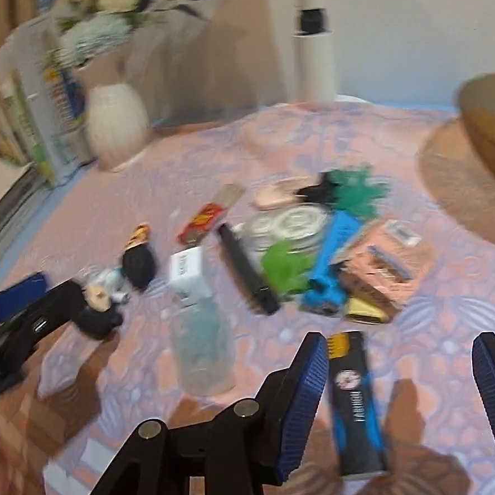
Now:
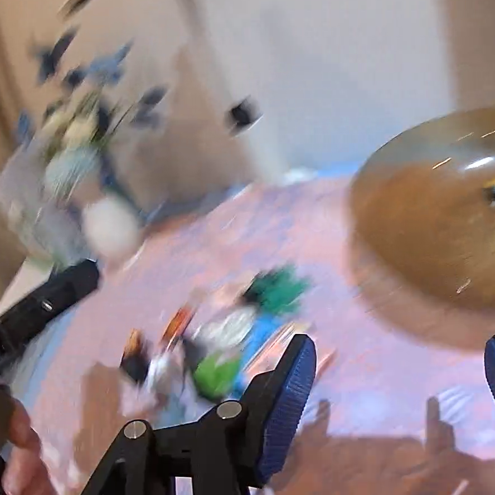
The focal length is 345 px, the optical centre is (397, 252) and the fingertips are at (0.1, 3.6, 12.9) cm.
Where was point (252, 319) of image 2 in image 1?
[326, 213]
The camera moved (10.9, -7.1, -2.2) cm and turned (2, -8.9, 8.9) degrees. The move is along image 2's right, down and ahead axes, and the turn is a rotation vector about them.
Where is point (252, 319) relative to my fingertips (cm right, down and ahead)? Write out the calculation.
In image 1: (326, 213)
Lens distortion: too large to triangulate
Estimated depth ~ 27.6 cm
Right of the camera ~ -12.5 cm
Down from the camera ~ 5.8 cm
Offset = (right, down, depth) - fingertips = (-12.5, 5.8, 27.6) - (0.1, 3.6, 12.9) = (-12.6, 2.2, 14.7) cm
Is that point where the fingertips would close? no
